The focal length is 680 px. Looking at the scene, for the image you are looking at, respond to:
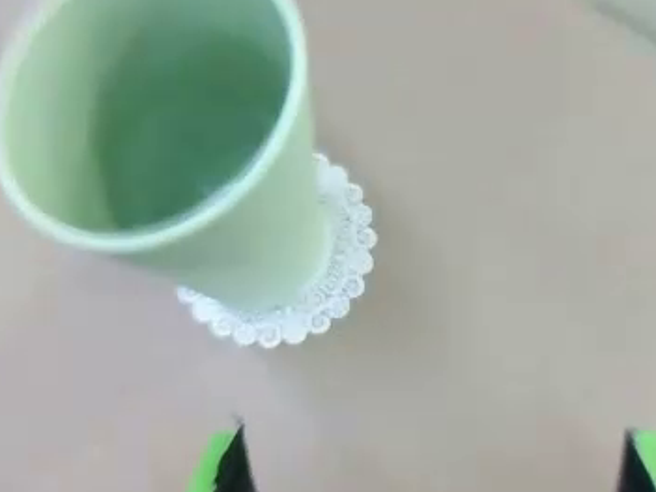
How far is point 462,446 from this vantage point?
28.7 cm

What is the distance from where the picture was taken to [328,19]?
34.7cm

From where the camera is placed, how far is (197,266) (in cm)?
18.5

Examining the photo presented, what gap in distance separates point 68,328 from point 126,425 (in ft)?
0.186

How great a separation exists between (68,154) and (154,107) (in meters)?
0.044

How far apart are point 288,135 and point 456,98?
18.6 cm

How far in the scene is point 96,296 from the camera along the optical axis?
32.3cm

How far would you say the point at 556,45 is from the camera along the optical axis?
328mm

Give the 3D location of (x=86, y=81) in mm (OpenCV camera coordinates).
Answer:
(-79, -52, 206)

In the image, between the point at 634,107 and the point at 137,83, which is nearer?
the point at 137,83

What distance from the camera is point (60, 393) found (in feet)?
1.026

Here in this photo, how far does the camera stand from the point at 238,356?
30.8 cm

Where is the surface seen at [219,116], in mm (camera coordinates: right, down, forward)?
(-43, -51, 263)

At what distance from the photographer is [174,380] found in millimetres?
308

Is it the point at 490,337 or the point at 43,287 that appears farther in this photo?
the point at 43,287

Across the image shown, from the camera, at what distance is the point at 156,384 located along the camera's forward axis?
0.309 metres

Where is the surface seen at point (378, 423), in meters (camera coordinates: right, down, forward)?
(0.021, 0.079, 0.293)

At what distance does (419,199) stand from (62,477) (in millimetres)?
220

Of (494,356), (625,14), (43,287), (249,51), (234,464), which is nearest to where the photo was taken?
(234,464)

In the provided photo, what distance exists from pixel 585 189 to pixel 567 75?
62 mm

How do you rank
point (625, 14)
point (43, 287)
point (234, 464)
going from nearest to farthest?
point (234, 464) → point (43, 287) → point (625, 14)

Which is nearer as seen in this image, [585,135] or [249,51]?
[249,51]

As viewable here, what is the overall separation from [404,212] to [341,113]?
0.060 meters
